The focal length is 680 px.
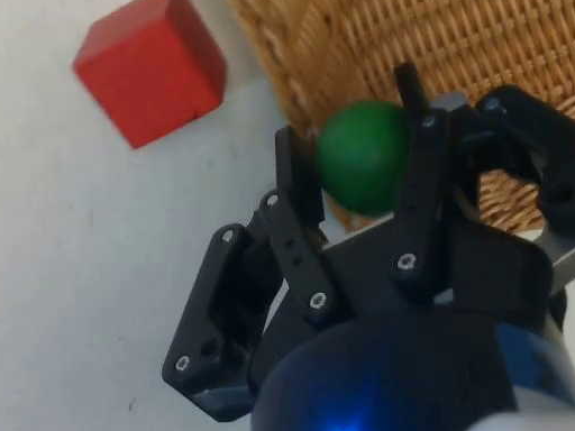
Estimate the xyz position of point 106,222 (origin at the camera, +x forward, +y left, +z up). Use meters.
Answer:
(0.408, 0.109, -0.004)

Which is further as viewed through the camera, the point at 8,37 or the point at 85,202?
the point at 85,202

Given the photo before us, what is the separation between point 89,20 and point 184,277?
0.565ft

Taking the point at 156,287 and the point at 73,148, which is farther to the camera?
the point at 156,287

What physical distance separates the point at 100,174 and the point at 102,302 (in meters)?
0.10

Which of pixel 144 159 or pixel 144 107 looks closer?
pixel 144 107

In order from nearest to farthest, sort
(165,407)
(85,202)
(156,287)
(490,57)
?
(490,57) → (85,202) → (156,287) → (165,407)

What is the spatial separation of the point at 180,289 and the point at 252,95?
147mm

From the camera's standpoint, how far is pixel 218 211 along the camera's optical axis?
40.5cm

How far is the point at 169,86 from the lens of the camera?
30.2cm

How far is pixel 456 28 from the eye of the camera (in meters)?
0.33

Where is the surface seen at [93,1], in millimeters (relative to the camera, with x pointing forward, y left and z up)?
(329, 93, 103)

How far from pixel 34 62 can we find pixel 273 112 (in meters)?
0.12

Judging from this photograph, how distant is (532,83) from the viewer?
1.143 ft

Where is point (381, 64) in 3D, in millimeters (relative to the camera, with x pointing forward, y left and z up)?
(338, -46, 74)

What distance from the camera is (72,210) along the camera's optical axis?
0.40 m

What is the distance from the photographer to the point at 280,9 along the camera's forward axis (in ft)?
0.93

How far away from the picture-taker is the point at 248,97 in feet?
1.18

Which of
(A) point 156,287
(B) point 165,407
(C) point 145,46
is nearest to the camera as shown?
(C) point 145,46

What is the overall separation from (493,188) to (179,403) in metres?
0.29

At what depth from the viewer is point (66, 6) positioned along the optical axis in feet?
1.08

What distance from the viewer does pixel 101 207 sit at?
0.40 metres

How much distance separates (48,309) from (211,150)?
0.545ft
